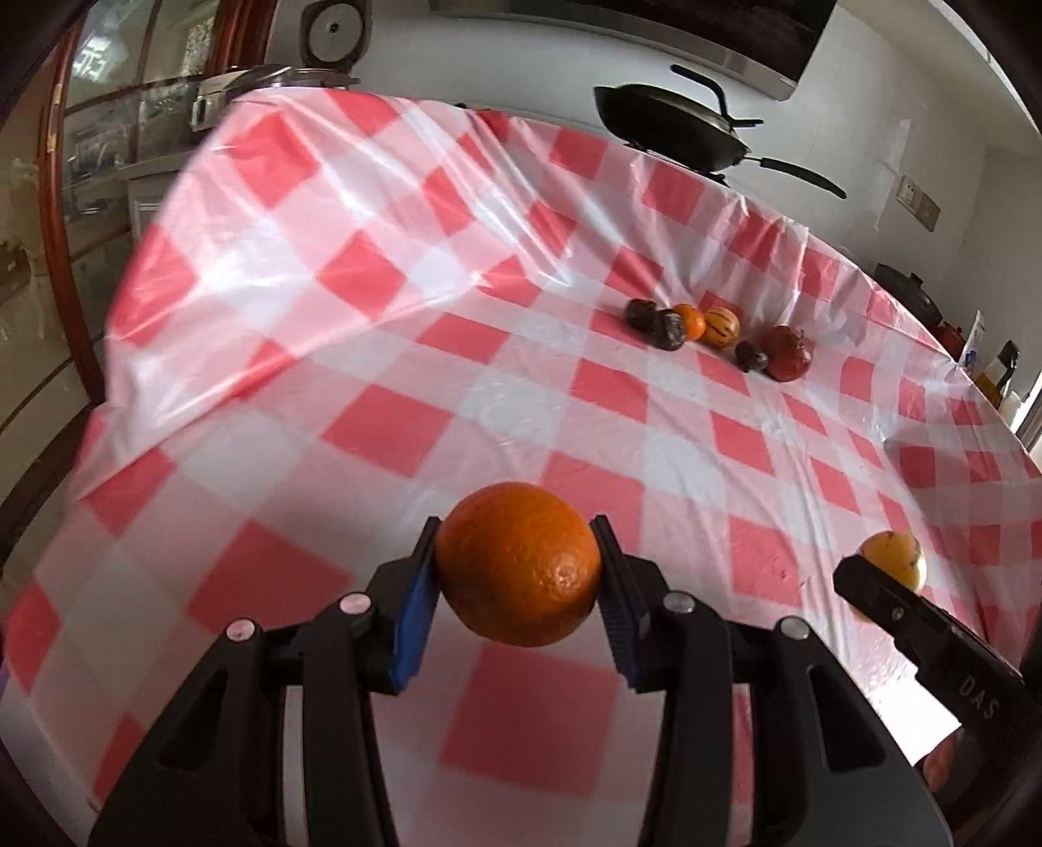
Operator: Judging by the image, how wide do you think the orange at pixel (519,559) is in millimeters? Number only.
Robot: 41
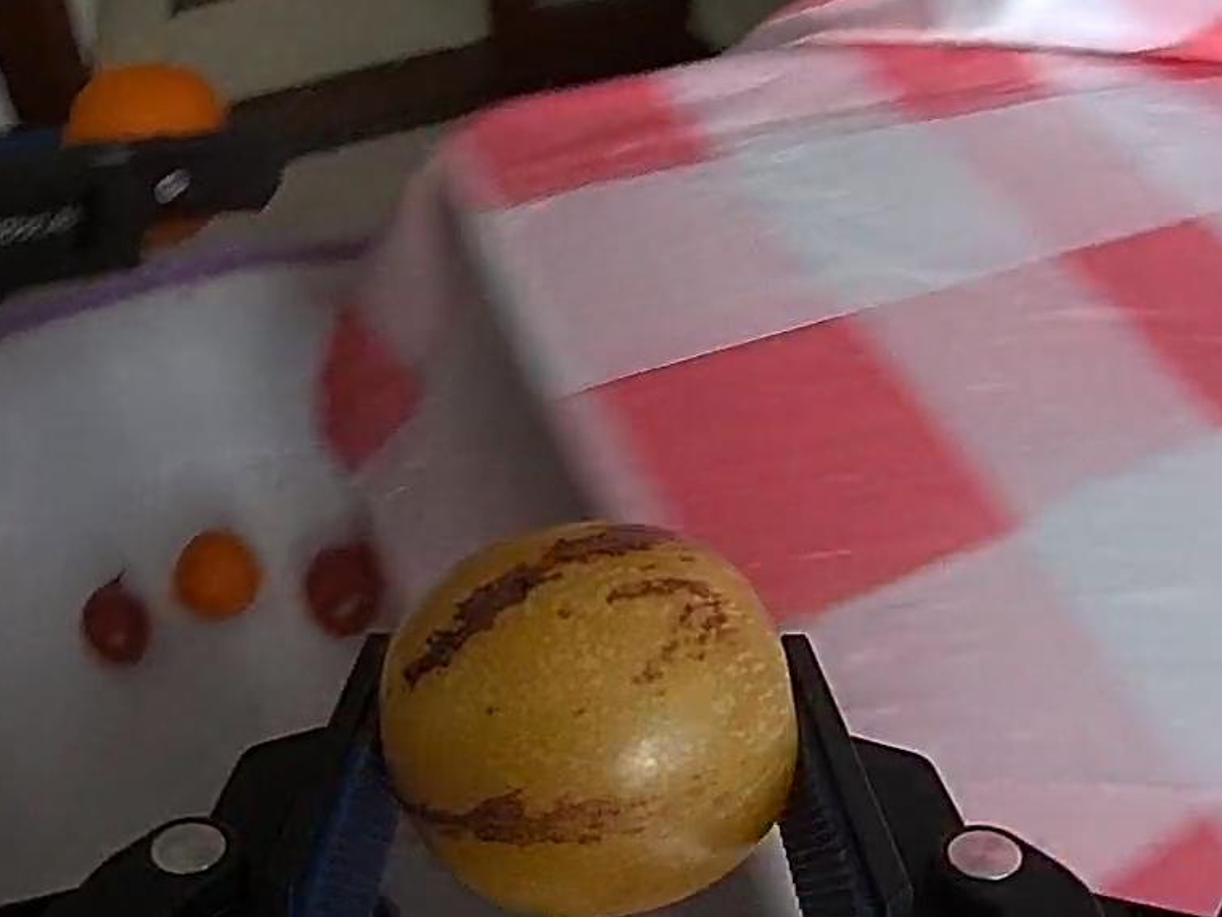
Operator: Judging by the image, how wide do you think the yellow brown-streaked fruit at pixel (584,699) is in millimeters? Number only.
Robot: 40
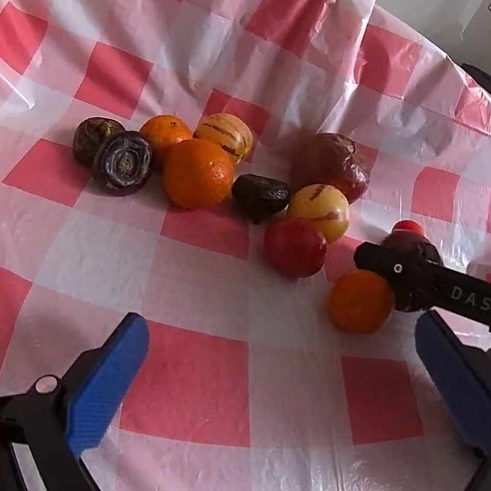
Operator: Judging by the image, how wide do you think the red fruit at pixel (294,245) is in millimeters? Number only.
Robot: 38
